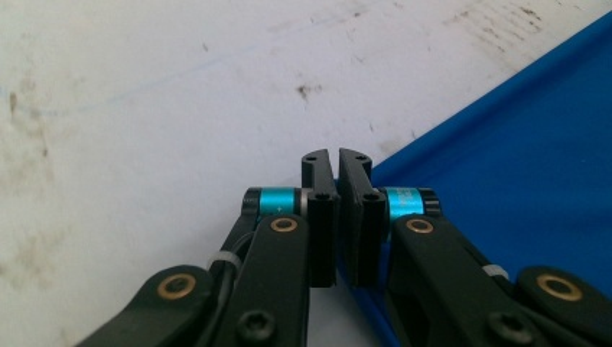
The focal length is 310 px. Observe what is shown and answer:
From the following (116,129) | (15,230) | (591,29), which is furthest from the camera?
(591,29)

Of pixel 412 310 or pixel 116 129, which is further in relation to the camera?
pixel 116 129

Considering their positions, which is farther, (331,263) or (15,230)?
(15,230)

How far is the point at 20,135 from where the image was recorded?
12.9 centimetres

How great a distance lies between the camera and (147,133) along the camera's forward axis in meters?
0.135

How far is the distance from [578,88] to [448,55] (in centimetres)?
7.5

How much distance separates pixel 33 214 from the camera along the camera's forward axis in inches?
4.46

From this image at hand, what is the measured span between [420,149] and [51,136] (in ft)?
0.510

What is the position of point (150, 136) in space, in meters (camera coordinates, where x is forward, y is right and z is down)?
(0.135, -0.067, -0.016)

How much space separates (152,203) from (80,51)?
9.7cm

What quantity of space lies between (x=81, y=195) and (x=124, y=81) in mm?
60

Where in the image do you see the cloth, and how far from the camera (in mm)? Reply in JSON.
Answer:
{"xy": [520, 195], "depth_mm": 129}

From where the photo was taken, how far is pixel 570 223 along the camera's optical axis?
0.121m

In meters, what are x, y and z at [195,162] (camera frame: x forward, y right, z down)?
(0.131, -0.046, -0.005)

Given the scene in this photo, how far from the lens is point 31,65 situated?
14.8cm

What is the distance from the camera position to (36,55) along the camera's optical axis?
151mm

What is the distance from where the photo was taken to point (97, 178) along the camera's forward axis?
0.403ft

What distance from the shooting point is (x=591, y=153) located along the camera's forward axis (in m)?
0.151
